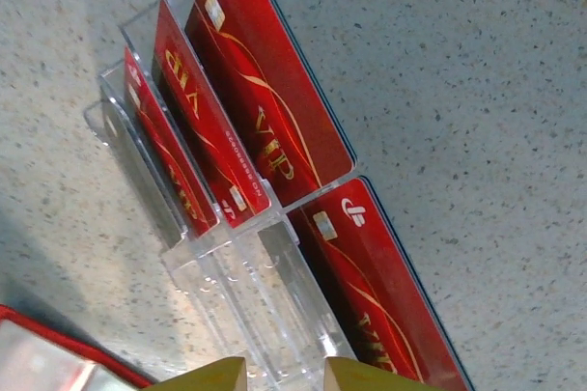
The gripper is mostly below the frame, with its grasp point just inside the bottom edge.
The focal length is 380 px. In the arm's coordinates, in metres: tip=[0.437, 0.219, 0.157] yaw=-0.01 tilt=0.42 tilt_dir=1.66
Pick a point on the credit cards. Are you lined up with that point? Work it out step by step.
Credit cards: at (258, 97)
Going straight down, the gripper lands at: (294, 282)
Offset right in the image ≈ -0.011 m
Offset up in the image ≈ 0.084 m
Image right, in the arm's axes = (cos(yaw), sin(yaw)) = (cos(-0.01), sin(-0.01)) = (1.000, -0.010)
Image up, in the arm's axes = (-sin(yaw), cos(yaw)) = (0.010, 1.000)
Move = offset right × image right + offset up × image up = -0.011 × (1.000, -0.010) + 0.084 × (0.010, 1.000) = (-0.010, 0.084) m
New position = tip + move = (0.437, 0.219) + (-0.010, 0.084) = (0.427, 0.303) m
Distance to move = √((-0.010)² + 0.084²) = 0.085 m
Lined up (within 0.02 m)? 0.085 ≥ 0.02, so no
